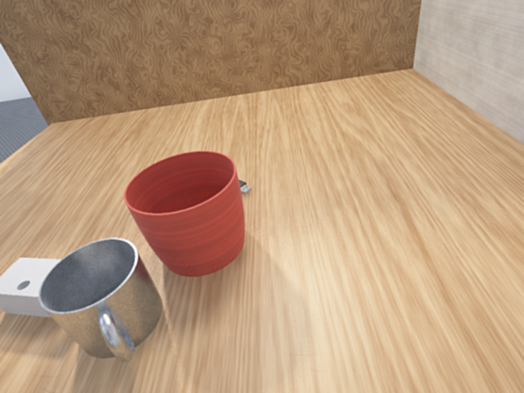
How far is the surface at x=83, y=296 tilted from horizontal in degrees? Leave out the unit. 89
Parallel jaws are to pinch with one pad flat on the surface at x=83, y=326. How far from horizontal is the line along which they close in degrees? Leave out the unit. 0
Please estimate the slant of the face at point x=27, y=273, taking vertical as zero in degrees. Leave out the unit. 90
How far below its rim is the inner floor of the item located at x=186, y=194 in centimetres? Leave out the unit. 8.2
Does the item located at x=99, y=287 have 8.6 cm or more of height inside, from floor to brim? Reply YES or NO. NO
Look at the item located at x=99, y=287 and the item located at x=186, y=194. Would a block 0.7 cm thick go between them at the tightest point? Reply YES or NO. YES
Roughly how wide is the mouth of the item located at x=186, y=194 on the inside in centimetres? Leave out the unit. 10.2
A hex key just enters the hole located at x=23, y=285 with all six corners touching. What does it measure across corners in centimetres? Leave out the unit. 1.1
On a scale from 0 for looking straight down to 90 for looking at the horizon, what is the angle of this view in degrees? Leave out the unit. 54
